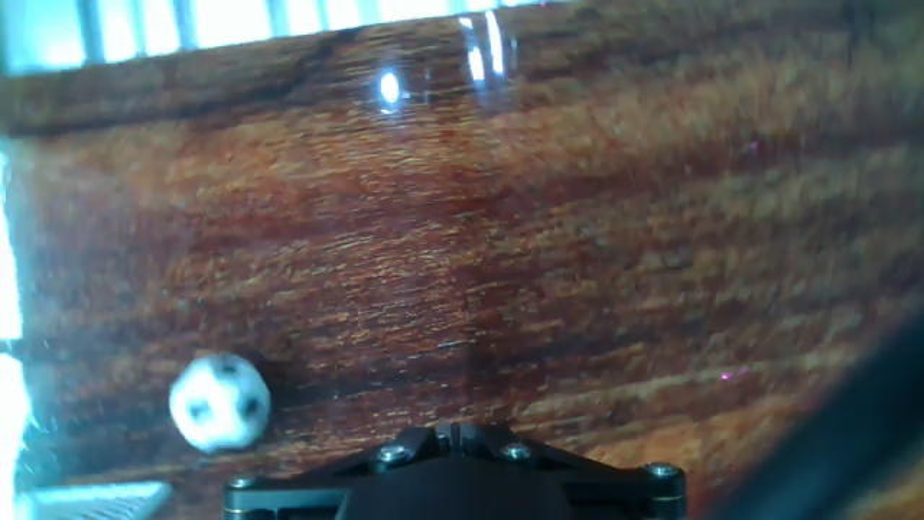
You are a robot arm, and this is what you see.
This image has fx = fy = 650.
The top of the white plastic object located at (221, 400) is 0.027 meters above the tabletop.
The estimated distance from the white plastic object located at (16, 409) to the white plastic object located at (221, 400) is 0.087 meters.
